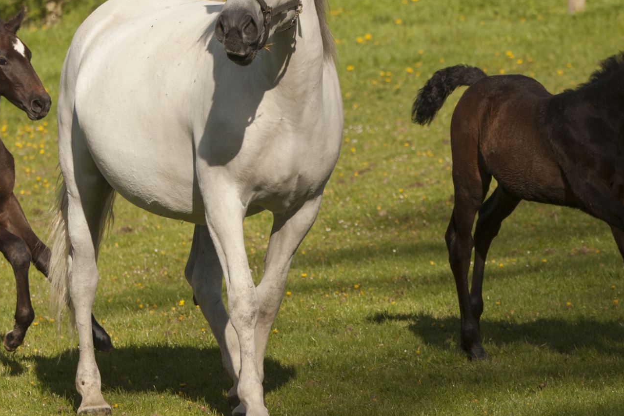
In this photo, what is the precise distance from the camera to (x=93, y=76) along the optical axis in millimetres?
14617

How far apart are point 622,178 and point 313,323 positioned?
3425 mm

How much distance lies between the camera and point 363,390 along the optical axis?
46.8 feet

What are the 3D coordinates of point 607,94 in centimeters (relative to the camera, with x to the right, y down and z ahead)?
(194, -75, 1496)

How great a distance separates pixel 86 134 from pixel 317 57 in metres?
2.48

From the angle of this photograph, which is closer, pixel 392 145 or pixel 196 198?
pixel 196 198

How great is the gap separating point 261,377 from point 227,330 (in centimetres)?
121

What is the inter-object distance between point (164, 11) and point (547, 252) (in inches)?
260

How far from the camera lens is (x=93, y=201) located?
1508cm

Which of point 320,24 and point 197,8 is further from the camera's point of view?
point 197,8

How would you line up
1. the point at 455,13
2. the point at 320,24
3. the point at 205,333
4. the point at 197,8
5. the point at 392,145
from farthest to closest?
1. the point at 455,13
2. the point at 392,145
3. the point at 205,333
4. the point at 197,8
5. the point at 320,24

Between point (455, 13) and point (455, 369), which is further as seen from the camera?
point (455, 13)

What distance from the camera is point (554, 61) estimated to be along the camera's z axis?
3339cm

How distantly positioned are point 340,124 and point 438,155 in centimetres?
1486

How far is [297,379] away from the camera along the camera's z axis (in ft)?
48.7

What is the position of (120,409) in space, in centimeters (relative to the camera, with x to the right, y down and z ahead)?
(-117, 123, 1396)

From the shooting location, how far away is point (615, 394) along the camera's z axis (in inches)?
520

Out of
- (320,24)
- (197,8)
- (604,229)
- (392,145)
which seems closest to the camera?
(320,24)

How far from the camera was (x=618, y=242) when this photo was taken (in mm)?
15096

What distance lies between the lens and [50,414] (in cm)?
1405

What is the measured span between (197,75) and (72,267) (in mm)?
2427

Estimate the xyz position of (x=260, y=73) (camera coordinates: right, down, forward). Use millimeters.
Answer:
(-277, -719, 12208)

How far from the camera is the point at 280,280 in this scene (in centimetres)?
1316
